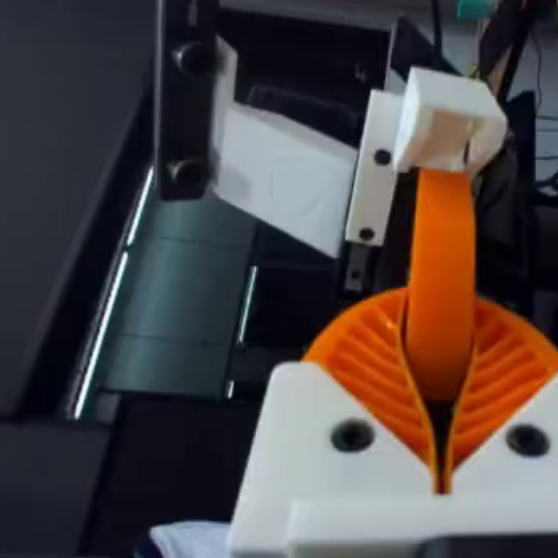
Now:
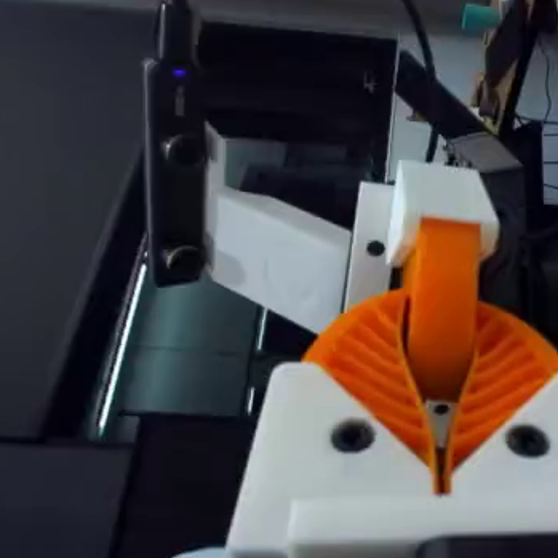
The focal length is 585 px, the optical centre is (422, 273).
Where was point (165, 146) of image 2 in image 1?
[177, 55]
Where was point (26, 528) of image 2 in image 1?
[0, 503]
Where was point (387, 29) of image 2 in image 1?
[382, 19]
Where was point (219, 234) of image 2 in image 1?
[226, 149]
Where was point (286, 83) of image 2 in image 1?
[278, 68]
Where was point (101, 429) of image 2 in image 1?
[79, 406]
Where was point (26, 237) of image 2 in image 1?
[7, 211]
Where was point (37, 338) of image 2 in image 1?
[16, 313]
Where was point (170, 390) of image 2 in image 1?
[151, 370]
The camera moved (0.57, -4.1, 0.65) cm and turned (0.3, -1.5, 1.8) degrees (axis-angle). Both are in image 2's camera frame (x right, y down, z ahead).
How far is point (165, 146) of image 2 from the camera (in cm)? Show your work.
Same point in image 1: (177, 55)
Lens distortion: small
With the camera's turn undone = (177, 55) rotated by (-0.3, 1.5, -1.8) degrees = (189, 68)
Parallax in y = 68 − 146 = -78 px
Pixels from centre = 68 − 273 = -205 px
Depth = (focal length × move down − pixels from centre × move ahead) ÷ parallax = (585 × (-4.1) − (-205) × 0.65) ÷ (-78) = (-2398.5 − (-133.25)) ÷ (-78) = -2265.25 ÷ (-78) = 29.0 cm
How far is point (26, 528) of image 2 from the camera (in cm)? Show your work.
Same point in image 1: (0, 503)
Lens distortion: small
With the camera's turn undone = (0, 503) rotated by (-0.3, 1.5, -1.8) degrees = (29, 515)
Parallax in y = 515 − 528 = -13 px
Pixels from centre = 515 − 273 = 242 px
Depth = (focal length × move down − pixels from centre × move ahead) ÷ parallax = (585 × (-4.1) − 242 × 0.65) ÷ (-13) = (-2398.5 − 157.3) ÷ (-13) = -2555.8 ÷ (-13) = 196.6 cm
